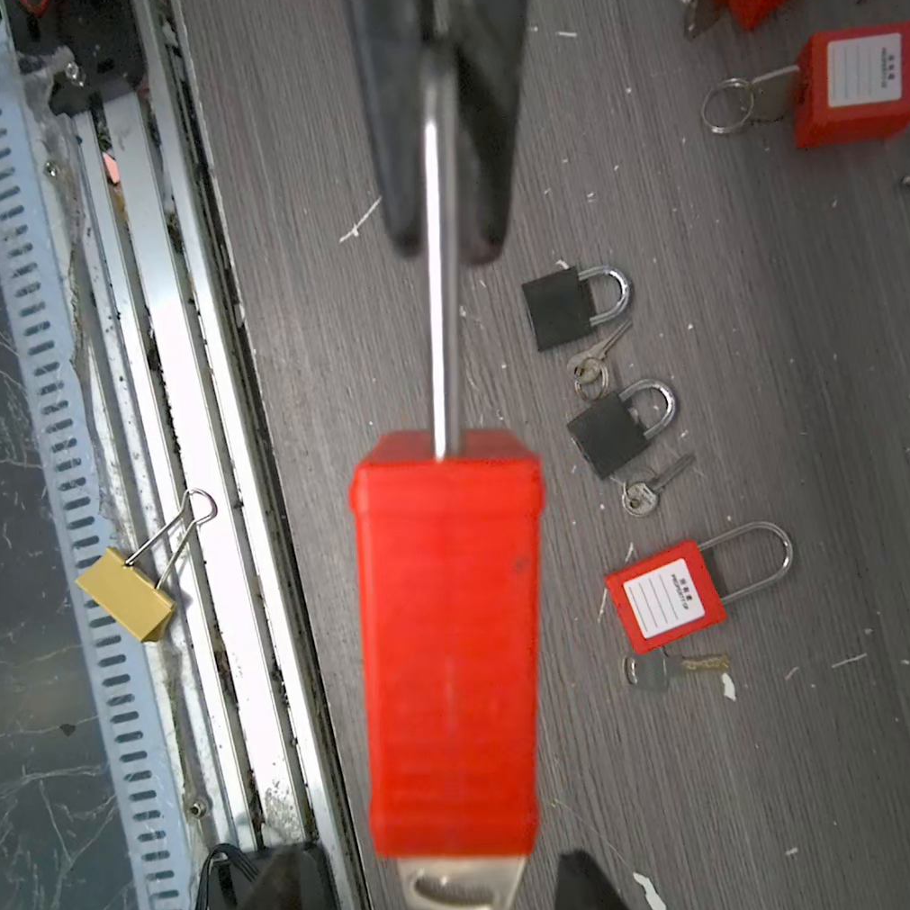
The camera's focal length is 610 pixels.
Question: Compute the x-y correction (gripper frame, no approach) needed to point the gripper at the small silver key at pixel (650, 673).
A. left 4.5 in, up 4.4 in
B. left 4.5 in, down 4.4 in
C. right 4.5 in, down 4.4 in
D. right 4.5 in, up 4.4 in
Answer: C

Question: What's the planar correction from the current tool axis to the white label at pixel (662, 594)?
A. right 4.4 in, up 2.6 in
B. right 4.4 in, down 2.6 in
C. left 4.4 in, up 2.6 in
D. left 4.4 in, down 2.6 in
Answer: B

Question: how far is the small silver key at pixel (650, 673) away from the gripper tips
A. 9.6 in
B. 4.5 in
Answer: A

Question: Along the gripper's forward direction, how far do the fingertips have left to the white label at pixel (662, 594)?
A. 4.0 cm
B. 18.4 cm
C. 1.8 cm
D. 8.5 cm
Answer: B

